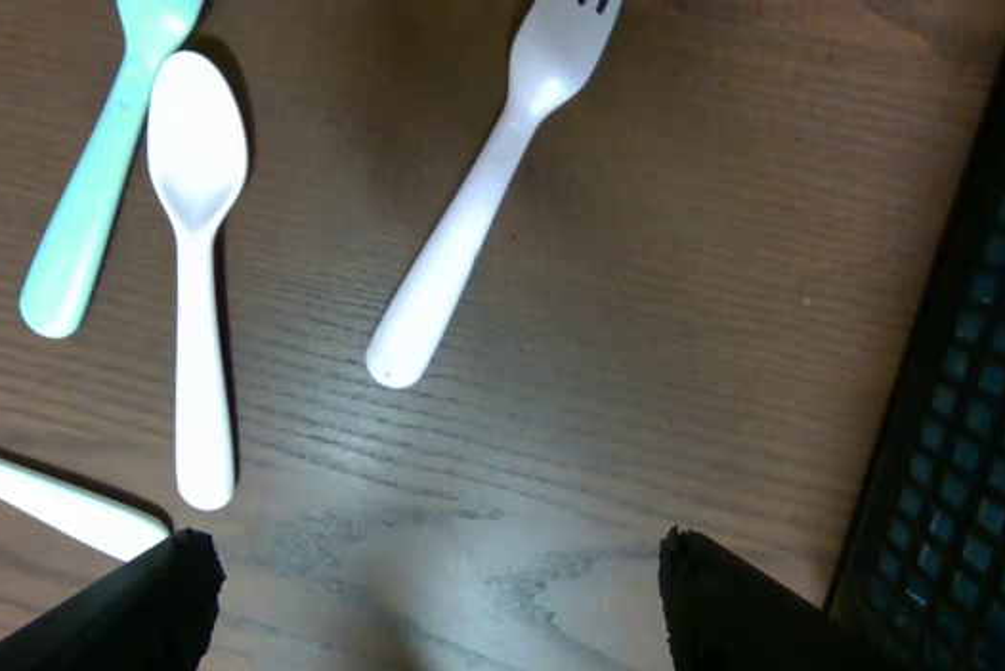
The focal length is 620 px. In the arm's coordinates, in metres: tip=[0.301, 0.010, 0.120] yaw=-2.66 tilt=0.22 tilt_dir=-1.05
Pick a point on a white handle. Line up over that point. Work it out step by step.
White handle: pixel (417, 316)
Where the gripper would land: (434, 355)
Offset right in the image ≈ -0.006 m
Offset up in the image ≈ 0.014 m
Image right, in the arm's axes = (cos(yaw), sin(yaw)) = (cos(-2.66), sin(-2.66)) = (-0.886, -0.463)
Image up, in the arm's axes = (-sin(yaw), cos(yaw)) = (0.463, -0.886)
Move = offset right × image right + offset up × image up = -0.006 × (-0.886, -0.463) + 0.014 × (0.463, -0.886) = (0.012, -0.010) m
Target = tip + move = (0.301, 0.010) + (0.012, -0.010) = (0.313, 0.000) m
Length of the move = √(0.012² + (-0.010)²) = 0.016 m
Lined up before the move (within 0.02 m)? 0.016 < 0.02, so yes
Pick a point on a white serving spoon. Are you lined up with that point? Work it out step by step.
White serving spoon: pixel (195, 130)
Where the gripper would land: (434, 355)
Offset right in the image ≈ -0.077 m
Offset up in the image ≈ 0.075 m
Image right, in the arm's axes = (cos(yaw), sin(yaw)) = (cos(-2.66), sin(-2.66)) = (-0.886, -0.463)
Image up, in the arm's axes = (-sin(yaw), cos(yaw)) = (0.463, -0.886)
Move = offset right × image right + offset up × image up = -0.077 × (-0.886, -0.463) + 0.075 × (0.463, -0.886) = (0.103, -0.031) m
Target = tip + move = (0.301, 0.010) + (0.103, -0.031) = (0.404, -0.021) m
Length of the move = √(0.103² + (-0.031)²) = 0.108 m
Lined up (within 0.02 m)? 0.108 ≥ 0.02, so no
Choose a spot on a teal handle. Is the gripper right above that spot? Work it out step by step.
Teal handle: pixel (65, 268)
Where the gripper would land: (434, 355)
Offset right in the image ≈ -0.127 m
Offset up in the image ≈ 0.030 m
Image right, in the arm's axes = (cos(yaw), sin(yaw)) = (cos(-2.66), sin(-2.66)) = (-0.886, -0.463)
Image up, in the arm's axes = (-sin(yaw), cos(yaw)) = (0.463, -0.886)
Move = offset right × image right + offset up × image up = -0.127 × (-0.886, -0.463) + 0.030 × (0.463, -0.886) = (0.126, 0.032) m
Target = tip + move = (0.301, 0.010) + (0.126, 0.032) = (0.427, 0.042) m
Length of the move = √(0.126² + 0.032²) = 0.130 m
Lined up (within 0.02 m)? 0.130 ≥ 0.02, so no
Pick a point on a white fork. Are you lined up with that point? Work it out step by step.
White fork: pixel (532, 104)
Where the gripper would land: (434, 355)
Offset right in the image ≈ 0.030 m
Offset up in the image ≈ 0.084 m
Image right, in the arm's axes = (cos(yaw), sin(yaw)) = (cos(-2.66), sin(-2.66)) = (-0.886, -0.463)
Image up, in the arm's axes = (-sin(yaw), cos(yaw)) = (0.463, -0.886)
Move = offset right × image right + offset up × image up = 0.030 × (-0.886, -0.463) + 0.084 × (0.463, -0.886) = (0.012, -0.088) m
Target = tip + move = (0.301, 0.010) + (0.012, -0.088) = (0.313, -0.078) m
Length of the move = √(0.012² + (-0.088)²) = 0.089 m
Lined up (within 0.02 m)? 0.089 ≥ 0.02, so no
